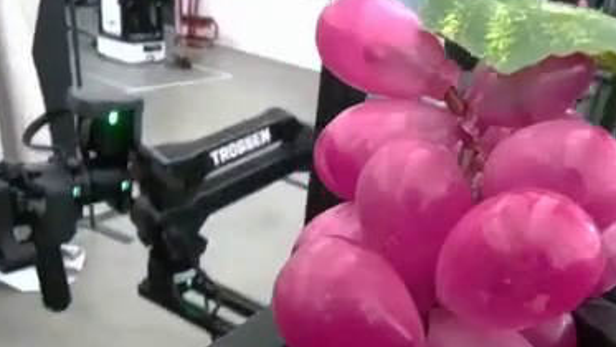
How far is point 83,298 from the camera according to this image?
6.645 feet

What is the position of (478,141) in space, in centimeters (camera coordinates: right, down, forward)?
(2.8, -0.5, 8.6)

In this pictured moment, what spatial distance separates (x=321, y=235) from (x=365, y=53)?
3.4cm

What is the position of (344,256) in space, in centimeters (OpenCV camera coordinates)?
(0.5, 1.2, 7.4)

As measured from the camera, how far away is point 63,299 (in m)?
0.65

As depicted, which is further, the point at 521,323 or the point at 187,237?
the point at 187,237

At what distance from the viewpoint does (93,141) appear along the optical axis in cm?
63.2

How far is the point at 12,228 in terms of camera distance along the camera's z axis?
0.57 metres

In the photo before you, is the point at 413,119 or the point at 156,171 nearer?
the point at 413,119

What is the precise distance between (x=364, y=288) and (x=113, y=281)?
7.297 feet

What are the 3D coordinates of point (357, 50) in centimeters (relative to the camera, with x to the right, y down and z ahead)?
(0.9, -2.1, 9.5)

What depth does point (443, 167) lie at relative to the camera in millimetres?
77

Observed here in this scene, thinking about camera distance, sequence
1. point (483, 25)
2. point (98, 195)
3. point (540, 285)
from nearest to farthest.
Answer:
point (540, 285), point (483, 25), point (98, 195)

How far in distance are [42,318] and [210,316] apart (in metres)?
1.44

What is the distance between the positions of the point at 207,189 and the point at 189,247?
79 mm

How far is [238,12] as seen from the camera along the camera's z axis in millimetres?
5111

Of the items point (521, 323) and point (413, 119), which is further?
point (413, 119)

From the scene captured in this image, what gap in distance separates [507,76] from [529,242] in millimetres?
31

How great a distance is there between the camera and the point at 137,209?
0.71 m

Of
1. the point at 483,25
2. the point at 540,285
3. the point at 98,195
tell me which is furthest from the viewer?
the point at 98,195

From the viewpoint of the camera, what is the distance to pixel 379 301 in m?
0.07

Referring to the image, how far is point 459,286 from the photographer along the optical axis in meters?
0.07
